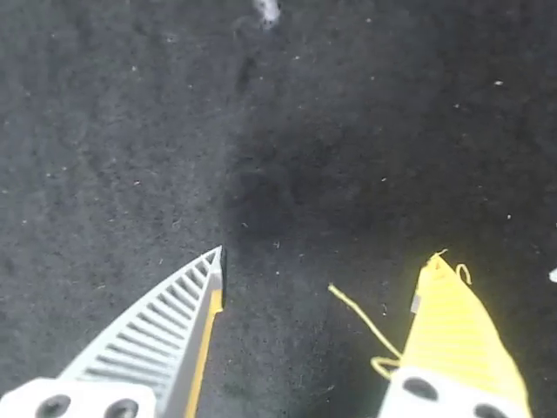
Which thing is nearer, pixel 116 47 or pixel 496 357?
pixel 496 357

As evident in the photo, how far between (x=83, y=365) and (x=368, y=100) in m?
0.10

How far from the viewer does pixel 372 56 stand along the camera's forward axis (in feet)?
0.40

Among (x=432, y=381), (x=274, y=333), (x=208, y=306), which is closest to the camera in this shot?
(x=432, y=381)

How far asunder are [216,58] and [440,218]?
90mm

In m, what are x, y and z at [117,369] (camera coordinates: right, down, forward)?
(-0.031, 0.034, 0.082)

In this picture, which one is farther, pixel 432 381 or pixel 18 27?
pixel 18 27

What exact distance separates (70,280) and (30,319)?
0.080ft

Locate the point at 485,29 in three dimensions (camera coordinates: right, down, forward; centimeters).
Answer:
(6.4, -5.2, 11.8)

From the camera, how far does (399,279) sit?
14.2cm

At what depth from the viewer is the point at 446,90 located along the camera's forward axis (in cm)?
12.3

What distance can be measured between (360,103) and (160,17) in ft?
0.21

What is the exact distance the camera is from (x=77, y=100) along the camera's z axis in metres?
0.12

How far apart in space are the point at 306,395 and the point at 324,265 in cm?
5.7

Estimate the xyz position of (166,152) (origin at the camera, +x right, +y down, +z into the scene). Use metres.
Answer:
(-0.033, -0.017, 0.129)

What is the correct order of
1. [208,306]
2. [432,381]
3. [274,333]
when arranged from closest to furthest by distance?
[432,381] → [208,306] → [274,333]

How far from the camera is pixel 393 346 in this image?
15.0 centimetres

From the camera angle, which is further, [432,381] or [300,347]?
[300,347]

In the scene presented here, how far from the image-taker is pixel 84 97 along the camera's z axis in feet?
0.41

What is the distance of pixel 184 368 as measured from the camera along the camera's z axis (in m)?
0.09

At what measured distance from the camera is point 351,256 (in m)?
0.14

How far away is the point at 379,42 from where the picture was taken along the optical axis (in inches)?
4.69

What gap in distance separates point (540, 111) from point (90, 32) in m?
0.14
